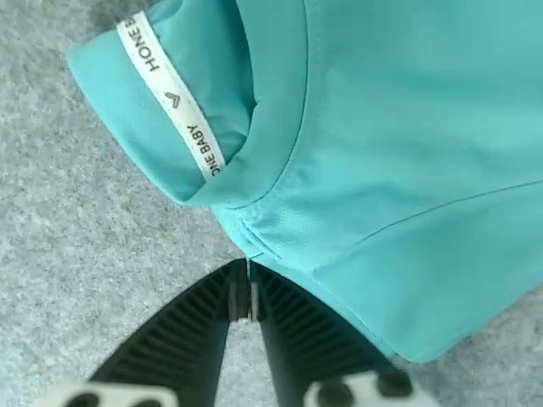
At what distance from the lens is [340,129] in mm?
138

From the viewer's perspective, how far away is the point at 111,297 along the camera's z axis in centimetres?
18.7

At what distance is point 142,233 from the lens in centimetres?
17.3

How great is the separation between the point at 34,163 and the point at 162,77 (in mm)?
75

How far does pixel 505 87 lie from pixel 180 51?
4.51 inches

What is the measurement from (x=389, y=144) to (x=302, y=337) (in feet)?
0.262

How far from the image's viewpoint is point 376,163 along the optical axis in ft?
0.466

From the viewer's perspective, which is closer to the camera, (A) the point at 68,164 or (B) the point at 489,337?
(A) the point at 68,164

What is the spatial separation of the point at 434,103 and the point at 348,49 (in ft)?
0.122

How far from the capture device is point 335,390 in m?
0.075

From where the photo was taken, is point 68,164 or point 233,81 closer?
point 233,81

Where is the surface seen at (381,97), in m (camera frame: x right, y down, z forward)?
(0.039, -0.038, 0.136)

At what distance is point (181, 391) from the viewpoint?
7.8 centimetres

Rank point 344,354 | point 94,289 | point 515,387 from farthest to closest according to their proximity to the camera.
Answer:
point 515,387 > point 94,289 > point 344,354

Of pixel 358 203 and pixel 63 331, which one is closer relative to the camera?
pixel 358 203

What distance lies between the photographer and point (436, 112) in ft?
0.456

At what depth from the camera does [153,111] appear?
129 mm

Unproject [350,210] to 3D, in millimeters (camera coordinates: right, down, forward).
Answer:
(31, 2, 147)

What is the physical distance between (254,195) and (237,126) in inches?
1.01

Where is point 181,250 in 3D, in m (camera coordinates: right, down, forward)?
(-0.041, 0.021, 0.178)

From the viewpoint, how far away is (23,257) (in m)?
0.176

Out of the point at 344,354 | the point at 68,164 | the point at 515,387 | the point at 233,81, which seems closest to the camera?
the point at 344,354

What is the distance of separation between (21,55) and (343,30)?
118 mm
